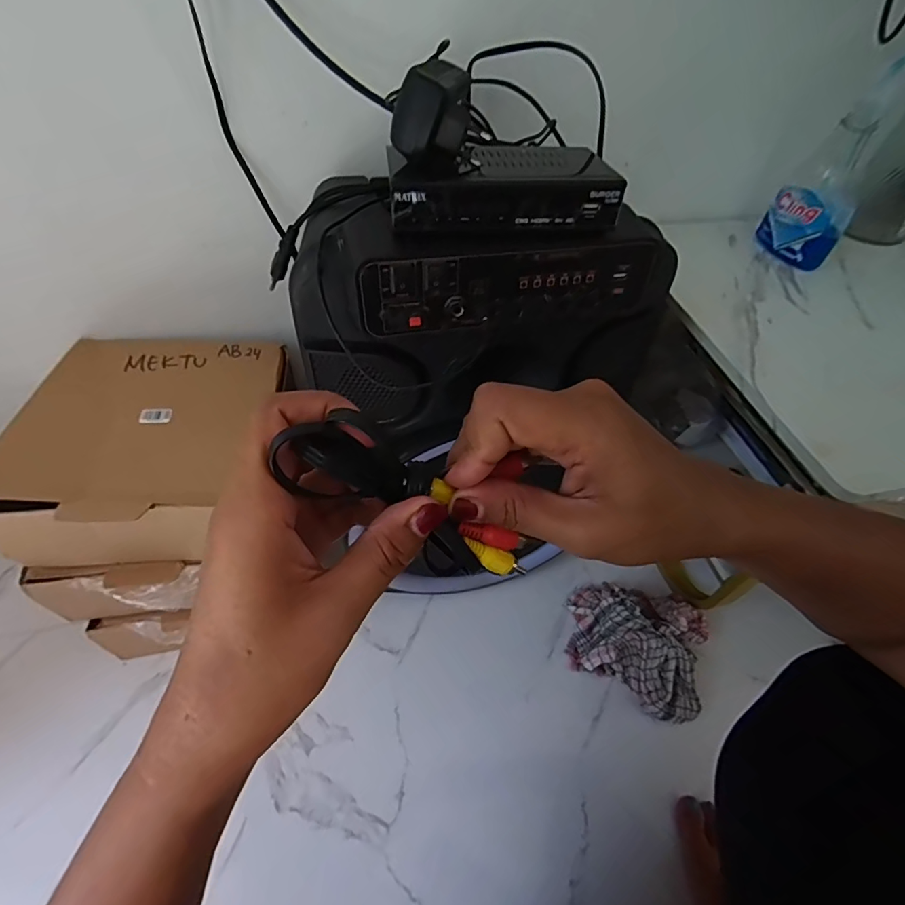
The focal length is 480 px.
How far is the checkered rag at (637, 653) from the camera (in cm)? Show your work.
Opposite edges: (567, 641), (705, 641)
Real span ≈ 18.6 cm
Span in pixels = 705 − 567 = 138 px
Distance = focal length × real span ÷ span in pixels = 480 × 18.6 ÷ 138 = 64.7 cm
